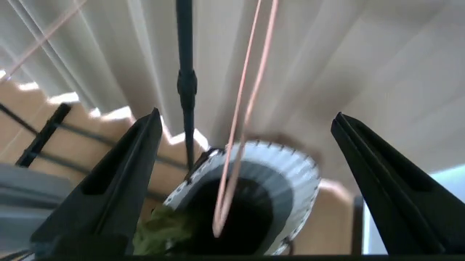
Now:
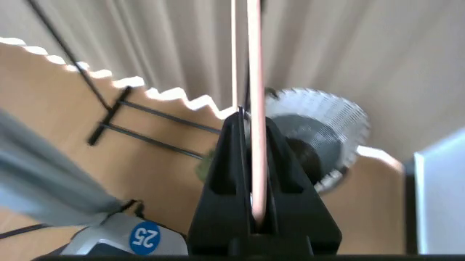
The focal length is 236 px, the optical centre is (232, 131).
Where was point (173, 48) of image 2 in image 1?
[114, 72]
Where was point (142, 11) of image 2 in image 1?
[69, 36]
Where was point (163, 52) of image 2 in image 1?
[102, 76]
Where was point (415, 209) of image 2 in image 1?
[360, 242]
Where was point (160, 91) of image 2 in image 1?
[104, 111]
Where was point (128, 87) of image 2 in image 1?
[66, 104]
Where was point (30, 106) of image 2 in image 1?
out of view
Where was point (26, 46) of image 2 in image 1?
out of view
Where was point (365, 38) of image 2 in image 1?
[323, 88]
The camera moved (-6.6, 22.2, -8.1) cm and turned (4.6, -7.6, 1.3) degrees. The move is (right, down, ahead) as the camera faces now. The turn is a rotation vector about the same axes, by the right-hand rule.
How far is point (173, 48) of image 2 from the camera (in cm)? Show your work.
Same point in image 1: (114, 72)
Lens distortion: small
With the camera's turn undone = (114, 72) rotated by (-4.6, 7.6, -1.3) degrees = (151, 97)
Disparity in y = 97 − 48 = 49 px
Pixels from centre = 97 − 131 = -34 px
Depth = (focal length × move down − pixels from centre × move ahead) ÷ disparity = (236 × 22.2 − (-34) × (-8.1)) ÷ 49 = (5239.2 − 275.4) ÷ 49 = 4963.8 ÷ 49 = 101.3 cm
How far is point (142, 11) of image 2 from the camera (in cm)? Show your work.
Same point in image 1: (69, 36)
Lens distortion: small
With the camera's turn undone = (69, 36) rotated by (-4.6, 7.6, -1.3) degrees = (113, 67)
Disparity in y = 67 − 11 = 56 px
Pixels from centre = 67 − 131 = -64 px
Depth = (focal length × move down − pixels from centre × move ahead) ÷ disparity = (236 × 22.2 − (-64) × (-8.1)) ÷ 56 = (5239.2 − 518.4) ÷ 56 = 4720.8 ÷ 56 = 84.3 cm
